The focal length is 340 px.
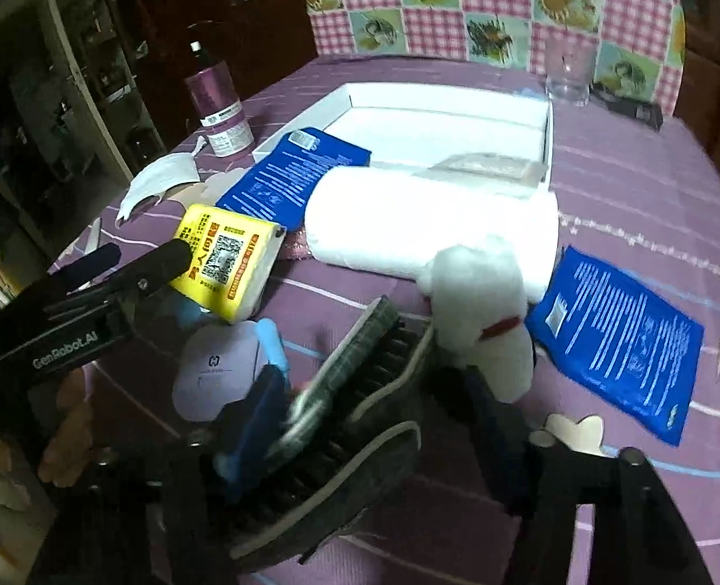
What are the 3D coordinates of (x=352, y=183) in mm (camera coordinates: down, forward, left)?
(-64, 192, 4)

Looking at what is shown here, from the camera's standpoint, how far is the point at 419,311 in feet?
0.660

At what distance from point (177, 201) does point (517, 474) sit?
420 millimetres

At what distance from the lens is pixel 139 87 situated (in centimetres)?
110.6

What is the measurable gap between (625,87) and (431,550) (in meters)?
0.699

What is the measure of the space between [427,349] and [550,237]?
85 mm

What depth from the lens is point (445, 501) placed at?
0.434ft

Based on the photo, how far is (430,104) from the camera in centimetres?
36.6

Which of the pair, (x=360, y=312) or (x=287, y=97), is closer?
(x=360, y=312)

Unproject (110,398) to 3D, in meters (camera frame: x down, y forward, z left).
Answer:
(0.083, 0.200, 0.195)

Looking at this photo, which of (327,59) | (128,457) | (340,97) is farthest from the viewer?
(327,59)

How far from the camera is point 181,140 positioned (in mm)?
1268

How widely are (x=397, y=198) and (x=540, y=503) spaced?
0.521ft

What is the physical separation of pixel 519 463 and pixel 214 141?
44.4 centimetres

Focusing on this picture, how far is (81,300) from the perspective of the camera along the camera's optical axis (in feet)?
0.332

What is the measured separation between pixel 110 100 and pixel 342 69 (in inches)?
85.13

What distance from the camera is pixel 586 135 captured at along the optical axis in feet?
1.009

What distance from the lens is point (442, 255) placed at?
0.473 ft

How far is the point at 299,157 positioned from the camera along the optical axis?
0.883ft

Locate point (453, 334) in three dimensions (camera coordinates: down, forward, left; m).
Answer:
(0.018, 0.135, -0.039)

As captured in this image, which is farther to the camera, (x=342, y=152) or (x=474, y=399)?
(x=342, y=152)

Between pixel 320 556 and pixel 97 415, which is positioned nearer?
pixel 320 556

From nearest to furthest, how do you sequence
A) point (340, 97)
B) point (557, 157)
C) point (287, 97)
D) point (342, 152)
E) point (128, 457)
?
1. point (128, 457)
2. point (342, 152)
3. point (557, 157)
4. point (340, 97)
5. point (287, 97)
